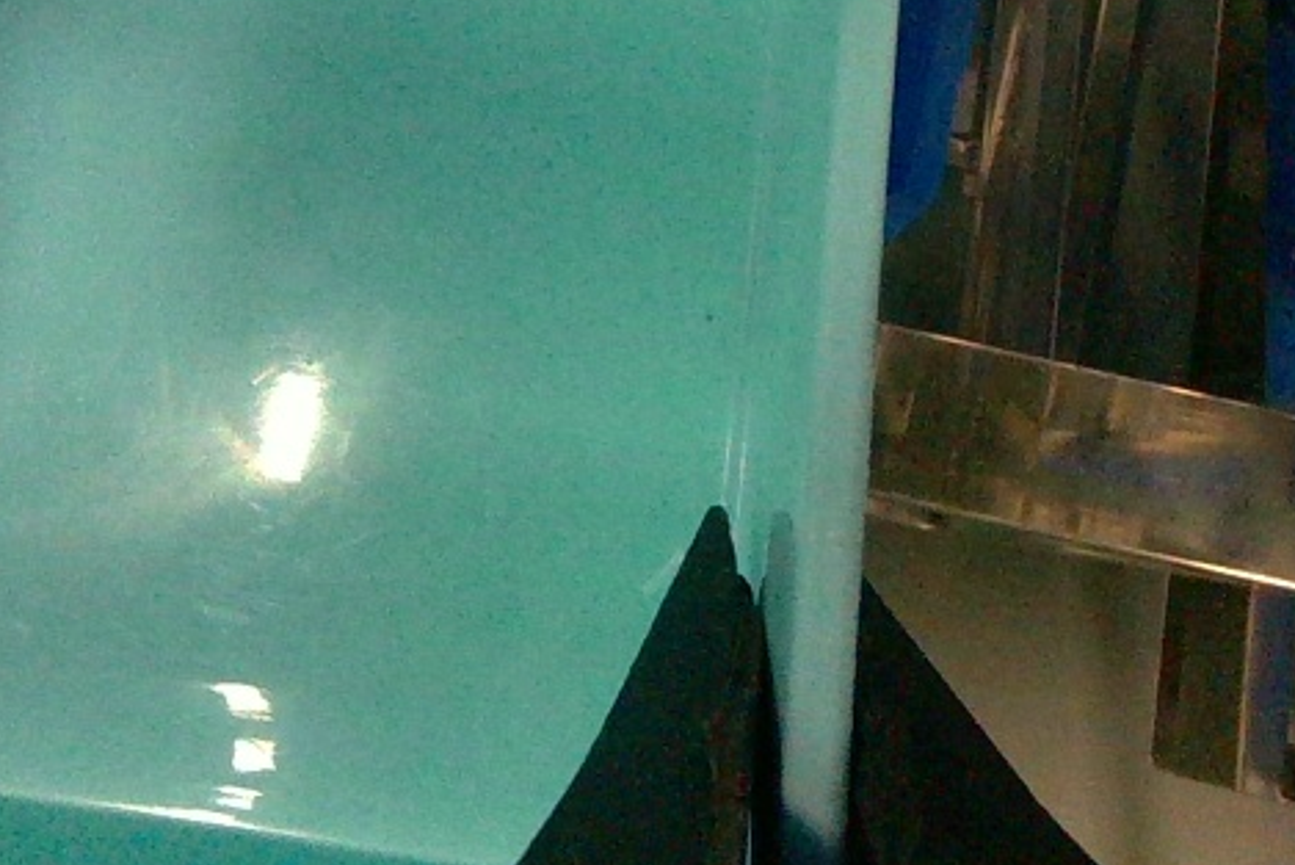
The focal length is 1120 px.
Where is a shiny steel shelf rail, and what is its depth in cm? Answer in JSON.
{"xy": [1111, 473], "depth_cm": 22.2}
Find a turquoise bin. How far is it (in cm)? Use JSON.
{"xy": [324, 37], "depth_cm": 18.7}
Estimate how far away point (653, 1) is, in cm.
18.3
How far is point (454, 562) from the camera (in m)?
0.164
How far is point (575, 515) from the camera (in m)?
0.164
